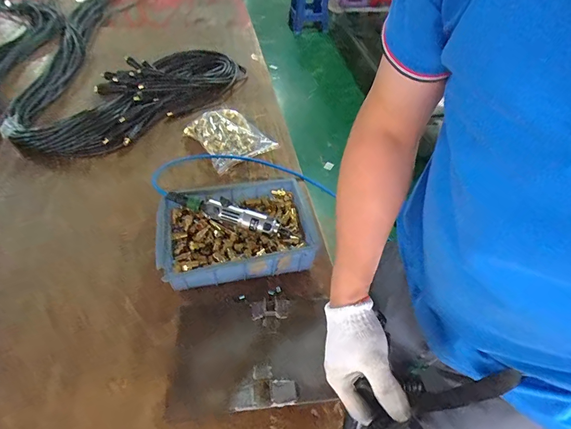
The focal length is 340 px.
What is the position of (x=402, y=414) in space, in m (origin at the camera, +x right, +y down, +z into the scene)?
(0.126, 0.215, 0.364)

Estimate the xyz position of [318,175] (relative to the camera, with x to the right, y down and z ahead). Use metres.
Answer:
(0.202, -0.241, 2.098)

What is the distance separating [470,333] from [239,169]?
0.656m

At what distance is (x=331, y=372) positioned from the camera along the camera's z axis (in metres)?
0.398

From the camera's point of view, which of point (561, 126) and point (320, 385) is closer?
point (561, 126)

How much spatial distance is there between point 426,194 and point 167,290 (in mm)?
487

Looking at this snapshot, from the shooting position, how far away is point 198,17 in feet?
5.942

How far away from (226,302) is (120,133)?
1.990 feet

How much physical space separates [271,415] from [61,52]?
4.033 ft

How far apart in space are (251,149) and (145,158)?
284mm

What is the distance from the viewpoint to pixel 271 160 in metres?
0.937

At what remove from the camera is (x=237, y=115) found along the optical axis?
1.004 meters

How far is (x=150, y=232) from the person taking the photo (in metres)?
0.760

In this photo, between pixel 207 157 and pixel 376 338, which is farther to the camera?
pixel 207 157

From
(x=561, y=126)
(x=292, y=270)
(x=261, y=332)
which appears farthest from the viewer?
(x=292, y=270)

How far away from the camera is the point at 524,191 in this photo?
23.6cm

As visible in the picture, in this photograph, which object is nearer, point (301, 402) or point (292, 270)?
point (301, 402)

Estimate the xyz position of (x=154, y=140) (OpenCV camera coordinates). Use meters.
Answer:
(-0.373, -0.210, 0.961)

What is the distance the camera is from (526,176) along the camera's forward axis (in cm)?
23.2

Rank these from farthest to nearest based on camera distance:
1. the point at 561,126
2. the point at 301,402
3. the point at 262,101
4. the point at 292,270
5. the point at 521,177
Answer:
the point at 262,101, the point at 292,270, the point at 301,402, the point at 521,177, the point at 561,126

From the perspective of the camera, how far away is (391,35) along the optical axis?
332mm

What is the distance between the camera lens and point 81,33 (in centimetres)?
138.8

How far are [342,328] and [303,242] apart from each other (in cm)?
28.6
